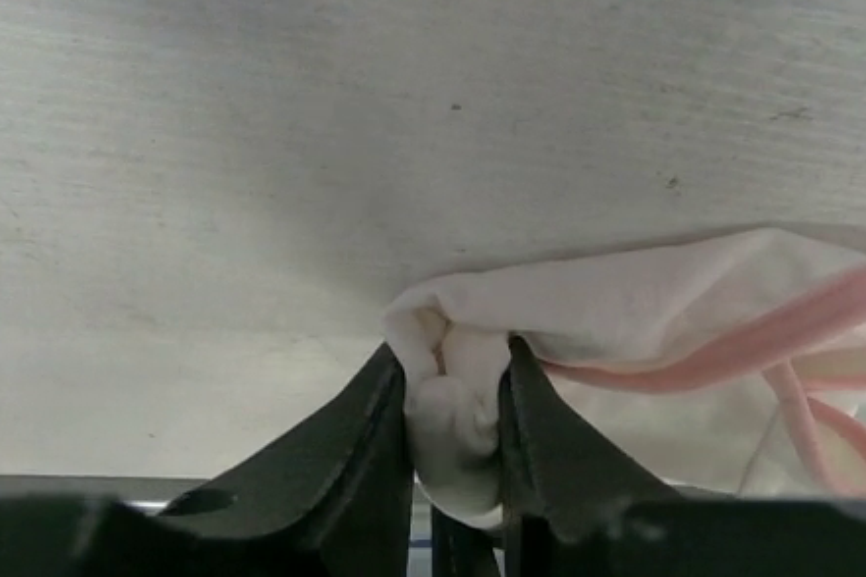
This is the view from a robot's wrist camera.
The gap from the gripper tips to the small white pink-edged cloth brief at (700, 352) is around 4.8 cm.
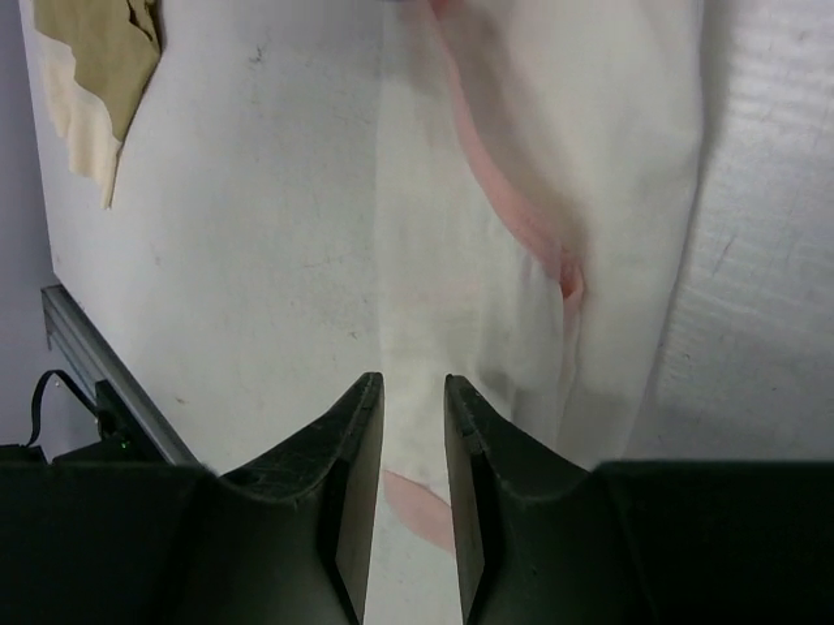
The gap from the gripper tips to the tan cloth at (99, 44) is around 34.8 cm.
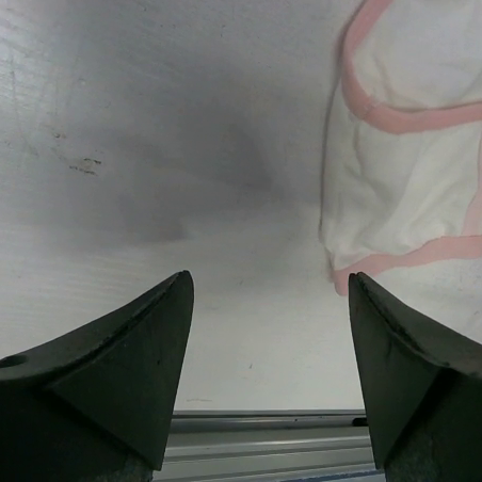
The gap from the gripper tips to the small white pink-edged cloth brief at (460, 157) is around 10.0 cm.
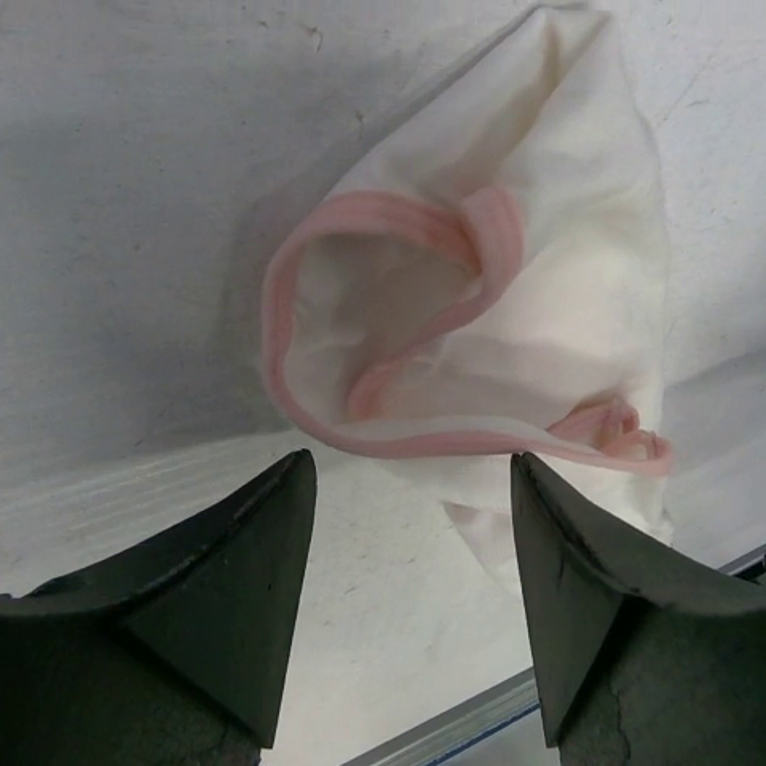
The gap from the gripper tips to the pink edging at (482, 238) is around 5.9 cm.
